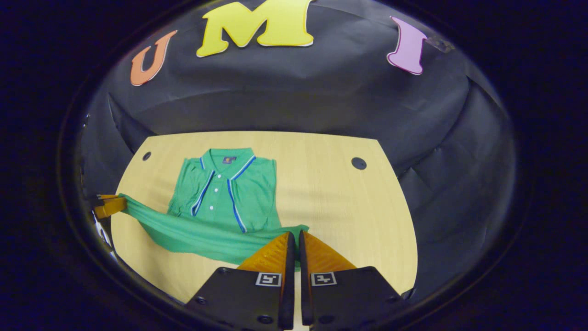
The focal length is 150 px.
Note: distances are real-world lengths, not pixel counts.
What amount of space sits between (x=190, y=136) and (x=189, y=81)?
0.889 ft

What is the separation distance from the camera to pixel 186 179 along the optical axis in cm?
37.3

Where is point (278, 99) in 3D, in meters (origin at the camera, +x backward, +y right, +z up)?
(-0.422, -0.051, 0.254)

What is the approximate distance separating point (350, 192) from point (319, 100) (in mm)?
335

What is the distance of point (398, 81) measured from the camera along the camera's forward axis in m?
0.308

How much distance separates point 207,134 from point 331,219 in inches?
22.14

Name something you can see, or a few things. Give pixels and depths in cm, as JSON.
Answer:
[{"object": "wooden table", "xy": [349, 207], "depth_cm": 36.3}, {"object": "green polo shirt", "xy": [225, 191], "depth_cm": 36.4}]

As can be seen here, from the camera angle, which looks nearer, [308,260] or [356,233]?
[308,260]

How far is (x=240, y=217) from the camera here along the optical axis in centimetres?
31.5

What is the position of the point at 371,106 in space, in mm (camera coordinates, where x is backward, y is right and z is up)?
(-423, 269, 249)

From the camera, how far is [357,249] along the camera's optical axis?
28.6 centimetres

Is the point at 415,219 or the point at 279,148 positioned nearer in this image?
the point at 279,148

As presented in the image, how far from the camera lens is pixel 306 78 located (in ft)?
1.166

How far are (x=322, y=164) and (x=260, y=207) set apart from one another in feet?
0.775

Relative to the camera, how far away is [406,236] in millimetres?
296

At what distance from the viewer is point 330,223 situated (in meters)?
0.333

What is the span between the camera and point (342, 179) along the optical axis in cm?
42.2

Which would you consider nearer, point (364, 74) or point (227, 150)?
point (364, 74)
